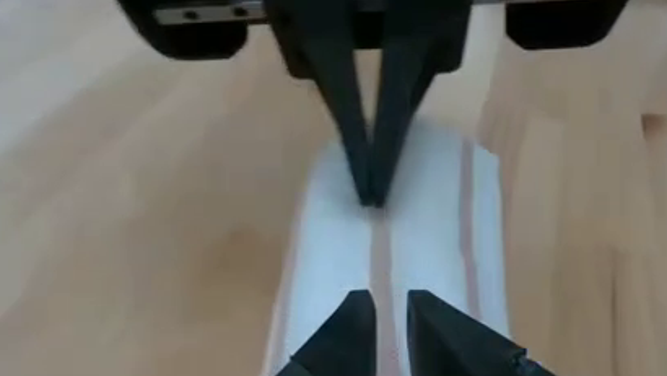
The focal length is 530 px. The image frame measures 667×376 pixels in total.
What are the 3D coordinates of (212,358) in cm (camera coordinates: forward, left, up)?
(19.5, 4.6, -6.5)

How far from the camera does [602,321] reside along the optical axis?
21.9 cm

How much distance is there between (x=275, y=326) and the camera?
0.674 ft

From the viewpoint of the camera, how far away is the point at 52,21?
0.388 m

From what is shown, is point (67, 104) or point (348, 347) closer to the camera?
point (348, 347)

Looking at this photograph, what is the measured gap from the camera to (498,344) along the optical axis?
77 mm

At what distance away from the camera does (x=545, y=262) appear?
0.242m

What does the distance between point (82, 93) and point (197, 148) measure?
9.2cm

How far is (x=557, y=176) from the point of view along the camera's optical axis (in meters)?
0.289

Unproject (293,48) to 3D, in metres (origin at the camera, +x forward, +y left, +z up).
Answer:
(0.193, 0.014, 0.050)

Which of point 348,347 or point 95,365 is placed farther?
point 95,365

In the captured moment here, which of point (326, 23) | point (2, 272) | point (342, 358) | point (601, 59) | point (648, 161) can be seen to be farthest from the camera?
point (601, 59)

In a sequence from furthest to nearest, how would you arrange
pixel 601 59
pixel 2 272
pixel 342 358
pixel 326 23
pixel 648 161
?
pixel 601 59
pixel 648 161
pixel 2 272
pixel 326 23
pixel 342 358

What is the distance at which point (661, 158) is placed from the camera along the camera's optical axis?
0.307 m

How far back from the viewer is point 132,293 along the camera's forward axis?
0.216m

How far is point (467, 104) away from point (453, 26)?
155mm

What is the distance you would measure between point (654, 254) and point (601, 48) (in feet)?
0.722

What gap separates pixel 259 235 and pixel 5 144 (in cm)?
15.2

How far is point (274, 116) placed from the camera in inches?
12.45

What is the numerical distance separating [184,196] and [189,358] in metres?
0.091

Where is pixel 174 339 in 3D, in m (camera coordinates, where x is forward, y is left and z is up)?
(0.200, 0.062, -0.059)

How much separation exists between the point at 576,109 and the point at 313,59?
0.740ft

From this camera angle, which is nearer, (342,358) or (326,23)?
(342,358)
